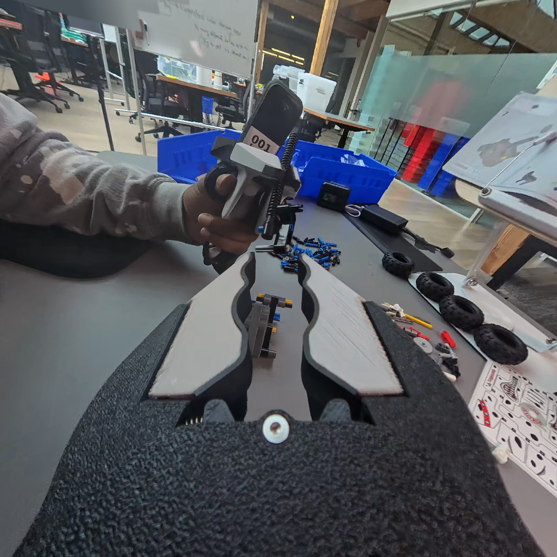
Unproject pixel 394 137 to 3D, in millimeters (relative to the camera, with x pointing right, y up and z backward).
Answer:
(2404, 2923, -4859)

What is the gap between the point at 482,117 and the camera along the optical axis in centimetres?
327.5

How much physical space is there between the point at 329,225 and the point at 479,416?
1.334 ft

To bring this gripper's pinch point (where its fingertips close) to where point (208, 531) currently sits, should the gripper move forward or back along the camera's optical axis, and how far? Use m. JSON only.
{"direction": "back", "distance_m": 0.114}

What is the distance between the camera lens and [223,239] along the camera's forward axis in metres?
0.248

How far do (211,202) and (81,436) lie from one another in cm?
22.8

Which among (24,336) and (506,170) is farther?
(506,170)

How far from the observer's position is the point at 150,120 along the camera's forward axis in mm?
3652

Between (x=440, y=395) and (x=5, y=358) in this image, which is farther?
(x=5, y=358)

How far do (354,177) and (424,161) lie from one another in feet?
16.343

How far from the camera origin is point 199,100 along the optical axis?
2.497 meters

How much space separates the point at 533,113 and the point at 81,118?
15.502ft

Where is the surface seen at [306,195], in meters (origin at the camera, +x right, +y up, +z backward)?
(0.078, 0.232, -0.656)

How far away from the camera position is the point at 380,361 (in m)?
0.071

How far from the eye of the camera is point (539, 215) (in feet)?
0.884

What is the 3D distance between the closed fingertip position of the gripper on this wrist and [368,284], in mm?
275

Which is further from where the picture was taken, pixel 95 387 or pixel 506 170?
pixel 506 170

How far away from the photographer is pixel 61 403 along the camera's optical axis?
0.175 meters

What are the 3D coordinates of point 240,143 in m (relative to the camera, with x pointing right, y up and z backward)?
(-0.030, 0.104, -0.181)

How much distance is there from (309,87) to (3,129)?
4670 millimetres

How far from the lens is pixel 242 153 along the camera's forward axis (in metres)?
0.174

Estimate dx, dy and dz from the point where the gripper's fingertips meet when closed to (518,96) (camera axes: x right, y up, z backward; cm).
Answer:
(35.1, 25.1, -18.9)

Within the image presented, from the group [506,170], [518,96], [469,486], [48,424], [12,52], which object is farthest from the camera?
[12,52]

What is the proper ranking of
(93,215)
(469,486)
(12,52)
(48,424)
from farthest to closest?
(12,52), (93,215), (48,424), (469,486)

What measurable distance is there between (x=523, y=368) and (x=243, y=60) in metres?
2.628

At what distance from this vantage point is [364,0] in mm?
4772

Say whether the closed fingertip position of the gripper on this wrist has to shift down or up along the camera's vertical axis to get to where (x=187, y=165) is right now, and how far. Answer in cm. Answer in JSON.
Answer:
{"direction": "up", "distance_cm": 23.1}
